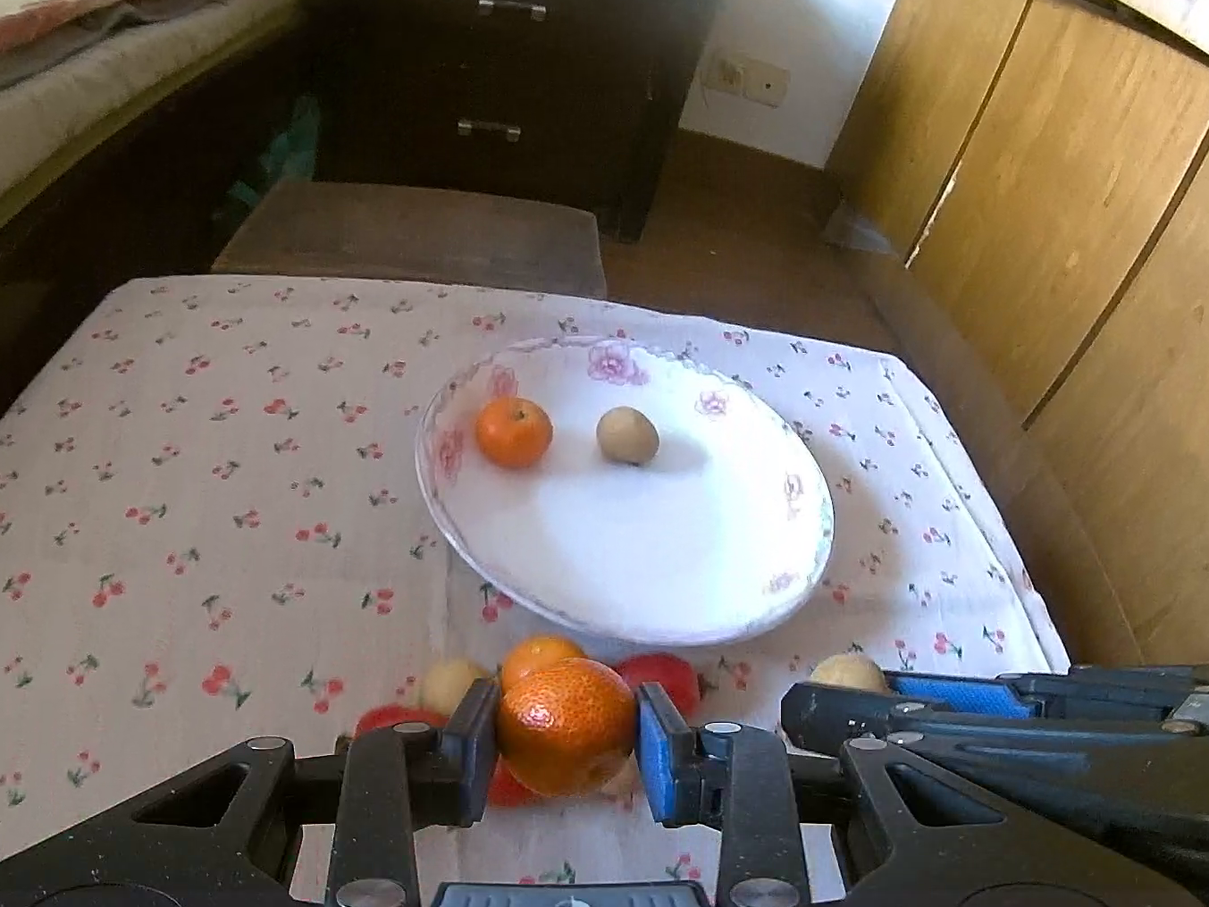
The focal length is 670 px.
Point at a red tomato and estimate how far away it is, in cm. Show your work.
Position in the image: (655, 664)
Opposite edges: (630, 658), (699, 697)
Apparent size = sqrt((699 - 630)**2 + (697 - 658)**2) = 79 px
Actual size ~ 2.9 cm
Depth = focal length * actual size / apparent size = 670 * 2.9 / 79 = 24.6 cm
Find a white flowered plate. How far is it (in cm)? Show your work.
Position in the image: (700, 547)
Opposite edges: (418, 433), (829, 550)
Apparent size = sqrt((829 - 418)**2 + (550 - 433)**2) = 427 px
Actual size ~ 18.0 cm
Depth = focal length * actual size / apparent size = 670 * 18.0 / 427 = 28.2 cm
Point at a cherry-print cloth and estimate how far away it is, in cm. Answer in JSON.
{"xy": [194, 550], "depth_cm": 24.4}
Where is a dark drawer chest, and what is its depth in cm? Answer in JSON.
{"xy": [501, 67], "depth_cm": 76.3}
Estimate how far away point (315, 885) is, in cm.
17.4
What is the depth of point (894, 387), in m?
0.431
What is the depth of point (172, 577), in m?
0.233
